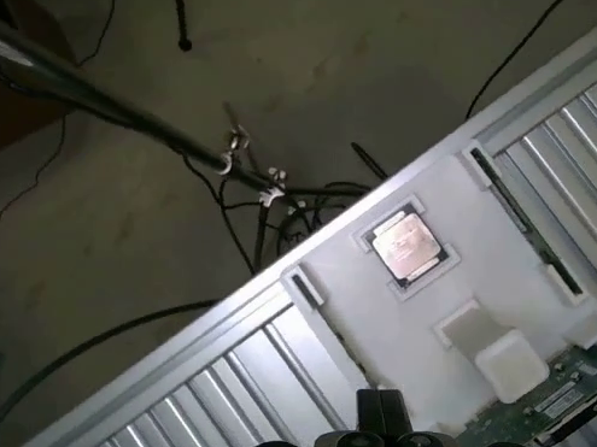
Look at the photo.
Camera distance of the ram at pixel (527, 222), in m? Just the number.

0.357

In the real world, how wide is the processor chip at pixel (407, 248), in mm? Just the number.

43

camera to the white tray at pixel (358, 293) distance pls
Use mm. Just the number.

380

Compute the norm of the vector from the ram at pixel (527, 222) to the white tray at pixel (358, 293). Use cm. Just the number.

14.1

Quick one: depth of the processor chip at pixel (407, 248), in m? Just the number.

0.367

